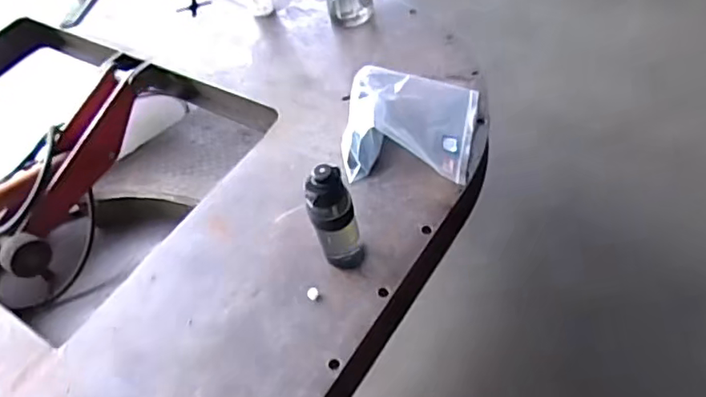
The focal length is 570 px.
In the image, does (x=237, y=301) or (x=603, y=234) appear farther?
(x=603, y=234)

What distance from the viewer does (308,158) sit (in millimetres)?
1250

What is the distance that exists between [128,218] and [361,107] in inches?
40.08

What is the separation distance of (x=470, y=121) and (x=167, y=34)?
0.923 m

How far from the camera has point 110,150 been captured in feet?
5.191

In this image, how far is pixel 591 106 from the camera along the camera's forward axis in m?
1.808

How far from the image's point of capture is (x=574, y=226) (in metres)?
1.838

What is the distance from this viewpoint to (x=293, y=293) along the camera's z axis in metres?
1.060

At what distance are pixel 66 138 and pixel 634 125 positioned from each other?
1649 millimetres

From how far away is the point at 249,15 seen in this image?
5.276 feet

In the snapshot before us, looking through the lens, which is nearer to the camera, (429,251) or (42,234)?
(429,251)

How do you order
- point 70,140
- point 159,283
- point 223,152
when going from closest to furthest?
point 159,283 < point 70,140 < point 223,152

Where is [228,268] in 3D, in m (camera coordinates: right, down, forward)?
(-0.242, 0.139, 1.111)

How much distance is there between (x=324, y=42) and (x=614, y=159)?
3.313 feet

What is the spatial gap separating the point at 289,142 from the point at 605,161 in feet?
3.617

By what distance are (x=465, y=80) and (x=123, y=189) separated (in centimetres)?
114.0

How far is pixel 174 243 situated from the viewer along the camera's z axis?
1.159 m

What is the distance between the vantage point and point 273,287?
107.6 cm

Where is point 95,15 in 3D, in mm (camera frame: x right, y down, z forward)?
(-784, -557, 1787)

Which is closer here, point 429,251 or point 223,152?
point 429,251

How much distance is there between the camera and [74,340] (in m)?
1.059

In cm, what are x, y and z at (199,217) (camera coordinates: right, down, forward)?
(-31.9, 4.1, 119.0)

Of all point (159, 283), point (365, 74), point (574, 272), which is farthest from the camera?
point (574, 272)
